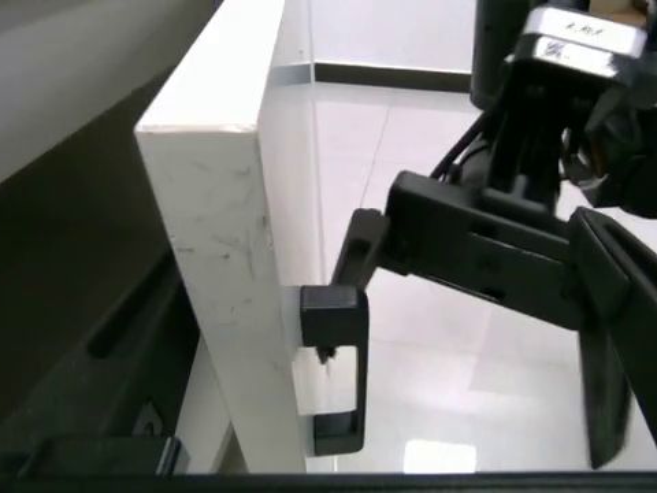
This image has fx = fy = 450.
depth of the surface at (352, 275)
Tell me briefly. Roughly 168 millimeters.
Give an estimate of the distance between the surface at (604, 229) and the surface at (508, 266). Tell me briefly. They're about 83 millimeters apart.
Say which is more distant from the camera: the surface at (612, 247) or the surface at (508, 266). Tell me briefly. Looks like the surface at (508, 266).
